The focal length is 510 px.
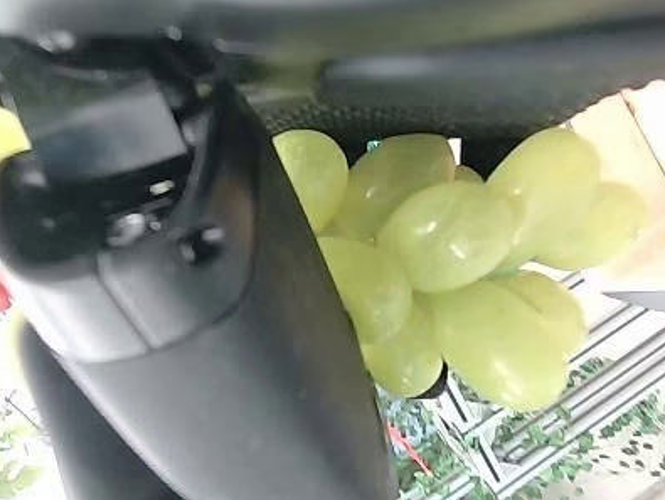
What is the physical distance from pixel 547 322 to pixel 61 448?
0.304 ft

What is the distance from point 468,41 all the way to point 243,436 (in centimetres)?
5.5

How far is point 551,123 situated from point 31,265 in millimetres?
90

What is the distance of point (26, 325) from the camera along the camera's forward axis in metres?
0.080

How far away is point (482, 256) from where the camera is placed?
97mm

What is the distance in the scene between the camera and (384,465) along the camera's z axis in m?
0.080

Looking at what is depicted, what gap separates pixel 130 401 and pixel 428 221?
0.060 meters

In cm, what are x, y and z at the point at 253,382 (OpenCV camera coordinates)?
(-1.0, 1.7, 6.1)

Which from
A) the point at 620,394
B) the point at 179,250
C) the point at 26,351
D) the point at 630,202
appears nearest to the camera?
the point at 179,250

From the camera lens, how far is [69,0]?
5.1cm

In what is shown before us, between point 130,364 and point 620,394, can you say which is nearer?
point 130,364

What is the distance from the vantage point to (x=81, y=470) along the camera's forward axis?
3.13 inches

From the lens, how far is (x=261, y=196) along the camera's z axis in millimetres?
61

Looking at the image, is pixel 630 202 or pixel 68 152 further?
pixel 630 202

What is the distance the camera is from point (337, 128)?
0.099 meters

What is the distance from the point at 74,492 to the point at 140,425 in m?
0.032

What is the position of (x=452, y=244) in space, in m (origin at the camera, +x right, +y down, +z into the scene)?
(0.022, -0.001, 0.095)

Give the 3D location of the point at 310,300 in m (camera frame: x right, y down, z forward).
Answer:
(-0.003, 0.007, 0.067)

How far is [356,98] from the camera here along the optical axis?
0.237 ft

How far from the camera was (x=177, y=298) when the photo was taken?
0.178ft

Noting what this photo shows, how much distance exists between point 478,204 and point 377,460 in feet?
0.165

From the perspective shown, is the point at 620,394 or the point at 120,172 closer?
the point at 120,172

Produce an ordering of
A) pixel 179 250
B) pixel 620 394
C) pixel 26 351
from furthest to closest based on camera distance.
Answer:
1. pixel 620 394
2. pixel 26 351
3. pixel 179 250
